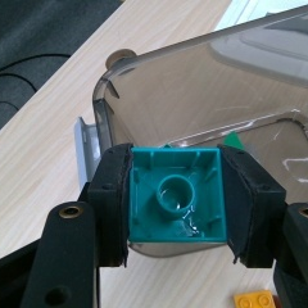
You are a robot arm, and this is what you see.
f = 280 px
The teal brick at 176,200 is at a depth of 103 millimetres.
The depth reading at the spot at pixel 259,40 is 242 millimetres.
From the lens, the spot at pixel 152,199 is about 102 millimetres away.
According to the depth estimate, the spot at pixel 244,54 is 252 millimetres from the camera.
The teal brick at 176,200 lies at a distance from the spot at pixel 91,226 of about 44 millimetres.
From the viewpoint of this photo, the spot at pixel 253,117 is 334 millimetres away.
